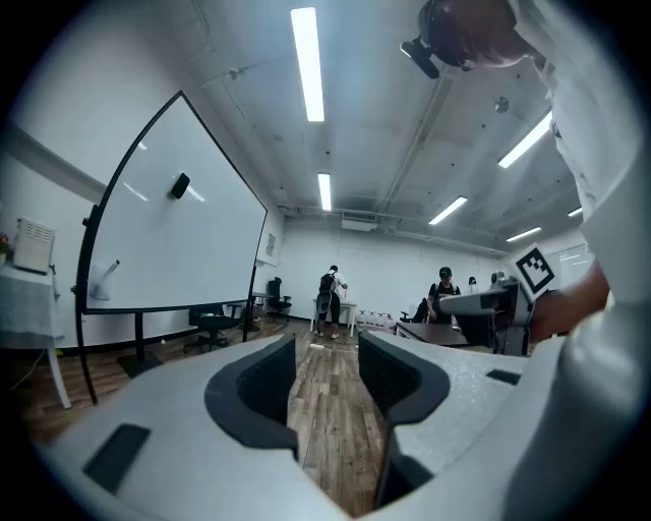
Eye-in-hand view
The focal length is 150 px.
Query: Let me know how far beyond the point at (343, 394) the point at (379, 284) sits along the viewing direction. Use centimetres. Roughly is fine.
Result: ~343 centimeters
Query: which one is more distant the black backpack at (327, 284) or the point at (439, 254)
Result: the point at (439, 254)
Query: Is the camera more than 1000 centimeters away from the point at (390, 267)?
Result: no
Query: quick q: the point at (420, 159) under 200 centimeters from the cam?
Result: no
